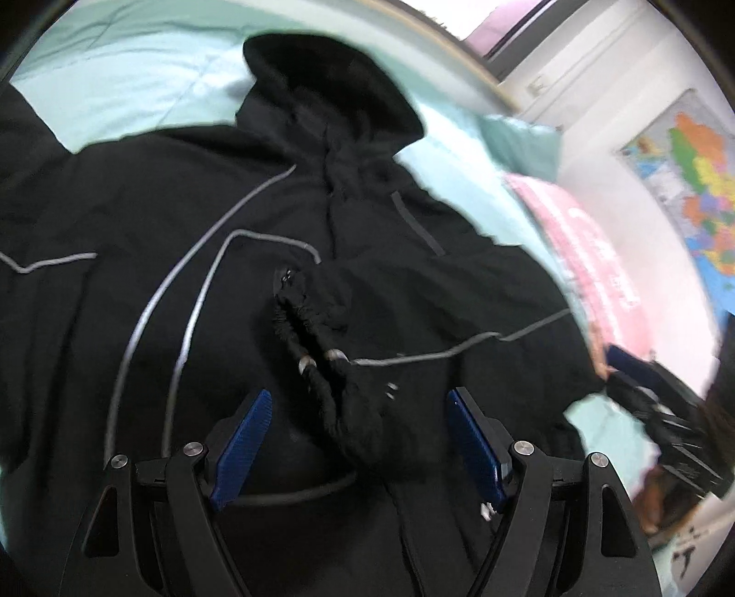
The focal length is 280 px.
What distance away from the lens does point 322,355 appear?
14.0cm

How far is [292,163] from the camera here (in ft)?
0.68

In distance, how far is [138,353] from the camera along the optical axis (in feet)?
0.33

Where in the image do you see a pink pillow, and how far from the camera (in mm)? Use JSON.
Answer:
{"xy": [584, 248], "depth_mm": 558}

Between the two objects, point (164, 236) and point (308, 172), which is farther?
point (308, 172)

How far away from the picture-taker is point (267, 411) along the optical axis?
0.11 metres

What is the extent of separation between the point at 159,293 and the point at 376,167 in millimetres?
233

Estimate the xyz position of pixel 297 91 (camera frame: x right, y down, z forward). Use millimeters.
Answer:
(-80, -263, 259)

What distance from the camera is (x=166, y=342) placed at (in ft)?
0.36

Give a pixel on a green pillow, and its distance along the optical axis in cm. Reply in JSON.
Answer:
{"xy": [524, 142], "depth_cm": 66.1}

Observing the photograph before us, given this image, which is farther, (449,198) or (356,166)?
(449,198)

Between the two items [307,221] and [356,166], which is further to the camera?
[356,166]

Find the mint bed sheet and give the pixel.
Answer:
(128, 77)

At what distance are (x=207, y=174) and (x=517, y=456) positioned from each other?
0.749 ft

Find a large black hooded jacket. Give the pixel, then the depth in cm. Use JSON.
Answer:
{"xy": [137, 220], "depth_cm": 12.1}

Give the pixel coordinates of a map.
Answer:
(693, 183)

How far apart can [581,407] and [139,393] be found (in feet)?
1.75

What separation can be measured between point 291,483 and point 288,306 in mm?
93

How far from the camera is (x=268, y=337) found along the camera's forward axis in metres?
0.14

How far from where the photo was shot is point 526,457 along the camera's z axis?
0.213 ft

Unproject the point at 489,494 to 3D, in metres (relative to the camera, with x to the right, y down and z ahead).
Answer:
(0.036, 0.052, 0.063)

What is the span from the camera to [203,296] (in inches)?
5.14
